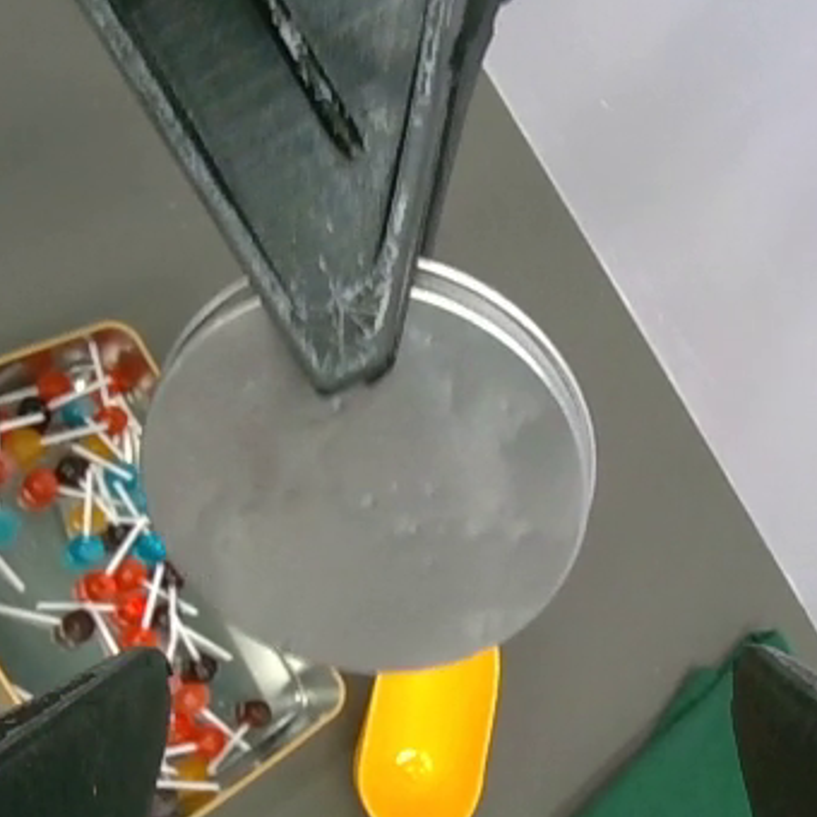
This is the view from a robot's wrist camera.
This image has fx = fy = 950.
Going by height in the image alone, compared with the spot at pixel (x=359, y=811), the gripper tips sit higher.
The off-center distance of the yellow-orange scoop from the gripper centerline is 0.02 m left.
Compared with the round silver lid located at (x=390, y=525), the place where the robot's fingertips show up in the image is lower.
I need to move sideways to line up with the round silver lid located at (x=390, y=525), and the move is 0.01 m left.
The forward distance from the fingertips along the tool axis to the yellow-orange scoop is 0.13 m.
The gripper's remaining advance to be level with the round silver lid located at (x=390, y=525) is 0.03 m.
